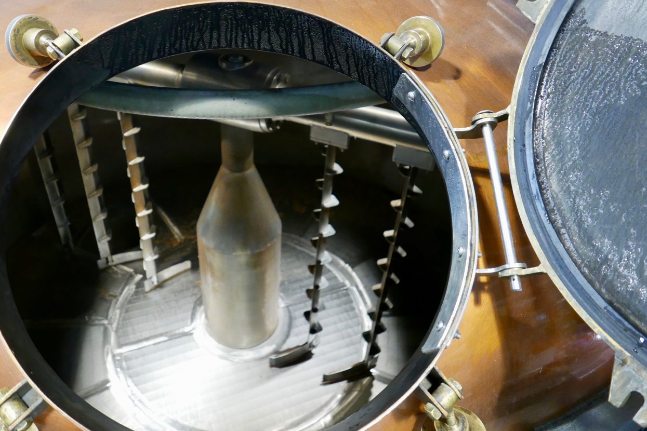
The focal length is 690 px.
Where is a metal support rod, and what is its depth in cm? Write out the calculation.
Position in the image: (317, 263)
Edge pixels: (296, 361), (335, 146)
Span in pixels = √((335 - 296)² + (361 - 146)²) = 219 px
True span ≈ 76.3 cm
Depth = focal length × true span / span in pixels = 690 × 76.3 / 219 = 240.4 cm
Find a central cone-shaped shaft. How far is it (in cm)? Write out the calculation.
Position in the image: (239, 248)
Edge pixels: (236, 128), (240, 348)
Span in pixels = √((240 - 236)² + (348 - 128)²) = 220 px
True span ≈ 70.8 cm
Depth = focal length × true span / span in pixels = 690 × 70.8 / 220 = 222.1 cm
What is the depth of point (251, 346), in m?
2.51
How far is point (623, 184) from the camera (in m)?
1.15
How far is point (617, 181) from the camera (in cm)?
115.1
